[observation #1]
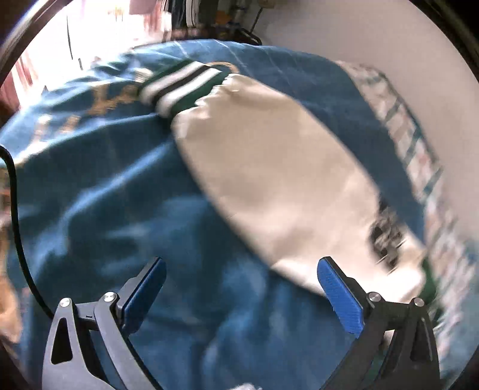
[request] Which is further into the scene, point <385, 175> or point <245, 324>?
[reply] point <385, 175>
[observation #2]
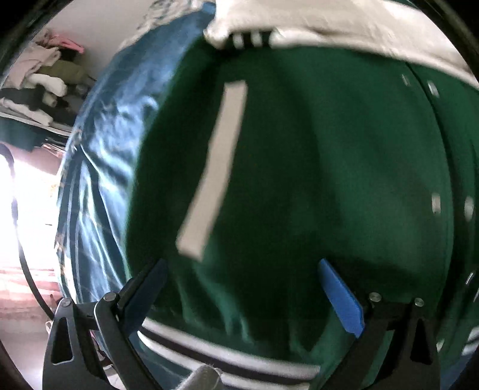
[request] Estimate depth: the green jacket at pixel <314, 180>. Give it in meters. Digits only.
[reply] 0.111
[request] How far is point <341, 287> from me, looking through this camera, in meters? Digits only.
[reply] 0.073
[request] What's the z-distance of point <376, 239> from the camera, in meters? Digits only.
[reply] 0.088
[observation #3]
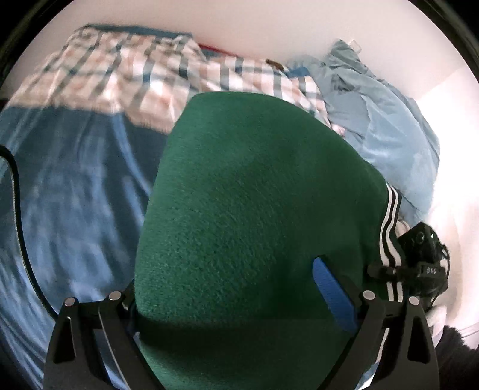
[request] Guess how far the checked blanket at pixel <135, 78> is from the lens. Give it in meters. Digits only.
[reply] 0.329
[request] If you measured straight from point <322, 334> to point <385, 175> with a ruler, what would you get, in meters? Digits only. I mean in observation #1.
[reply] 0.183
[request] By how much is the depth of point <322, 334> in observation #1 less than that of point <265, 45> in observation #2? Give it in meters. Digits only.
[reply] 0.057
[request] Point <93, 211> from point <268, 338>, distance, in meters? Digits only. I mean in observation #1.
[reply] 0.116
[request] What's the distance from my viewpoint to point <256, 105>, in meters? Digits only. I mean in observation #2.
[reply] 0.136
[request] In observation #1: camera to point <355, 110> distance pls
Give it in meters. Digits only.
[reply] 0.177
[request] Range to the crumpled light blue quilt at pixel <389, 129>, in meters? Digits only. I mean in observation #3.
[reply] 0.462
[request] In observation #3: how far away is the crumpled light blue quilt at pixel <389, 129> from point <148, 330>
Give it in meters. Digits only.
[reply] 0.774
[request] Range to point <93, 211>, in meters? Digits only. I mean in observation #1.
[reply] 0.070
